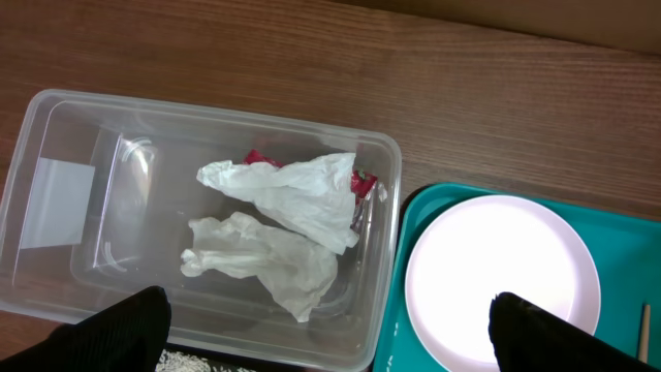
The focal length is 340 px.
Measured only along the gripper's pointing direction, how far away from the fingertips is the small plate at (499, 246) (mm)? 212 millimeters along the approach axis.
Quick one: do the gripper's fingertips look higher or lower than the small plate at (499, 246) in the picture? The gripper's fingertips are lower in the picture.
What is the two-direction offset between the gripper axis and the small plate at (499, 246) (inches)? Go 6.8 inches right and 5.3 inches down.
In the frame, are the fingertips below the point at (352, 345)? No.
